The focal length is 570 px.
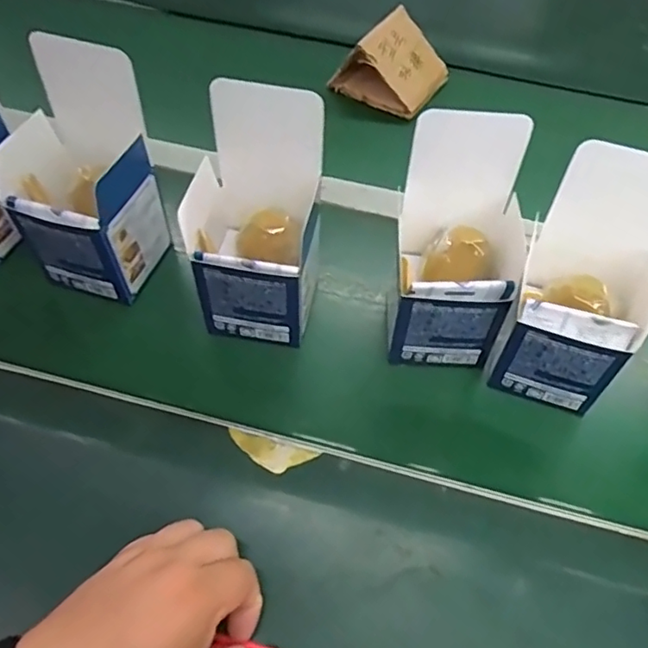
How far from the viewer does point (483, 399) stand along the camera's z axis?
1.576ft

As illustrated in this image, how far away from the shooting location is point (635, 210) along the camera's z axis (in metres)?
0.390

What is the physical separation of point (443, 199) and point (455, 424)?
0.640 ft

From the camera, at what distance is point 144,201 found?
19.00 inches

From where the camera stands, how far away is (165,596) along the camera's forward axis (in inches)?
12.11

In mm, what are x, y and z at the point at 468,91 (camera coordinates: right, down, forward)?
(183, -295, 712)

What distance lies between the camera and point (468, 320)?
1.381ft

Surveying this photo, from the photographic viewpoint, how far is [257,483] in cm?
42.1

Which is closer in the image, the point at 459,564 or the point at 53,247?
the point at 459,564

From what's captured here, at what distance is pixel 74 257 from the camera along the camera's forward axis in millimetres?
471

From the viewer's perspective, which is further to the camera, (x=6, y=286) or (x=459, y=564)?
(x=6, y=286)

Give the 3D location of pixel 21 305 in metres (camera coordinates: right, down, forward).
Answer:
(-0.301, -0.018, 0.589)

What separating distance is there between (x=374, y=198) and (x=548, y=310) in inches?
9.97

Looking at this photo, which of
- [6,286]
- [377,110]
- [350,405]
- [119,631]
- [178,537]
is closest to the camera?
[119,631]

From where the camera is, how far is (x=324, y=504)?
412 millimetres

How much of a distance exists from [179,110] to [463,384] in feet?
2.420

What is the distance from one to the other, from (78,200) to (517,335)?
36.8 centimetres

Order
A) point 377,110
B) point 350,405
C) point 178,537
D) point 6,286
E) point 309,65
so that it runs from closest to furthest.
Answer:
1. point 178,537
2. point 350,405
3. point 6,286
4. point 377,110
5. point 309,65

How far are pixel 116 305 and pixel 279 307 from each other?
152 mm

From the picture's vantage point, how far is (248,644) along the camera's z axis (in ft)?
1.145

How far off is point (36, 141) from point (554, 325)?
41.3 centimetres

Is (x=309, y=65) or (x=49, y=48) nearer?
(x=49, y=48)

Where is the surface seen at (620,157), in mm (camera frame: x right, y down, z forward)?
(197, -111, 369)
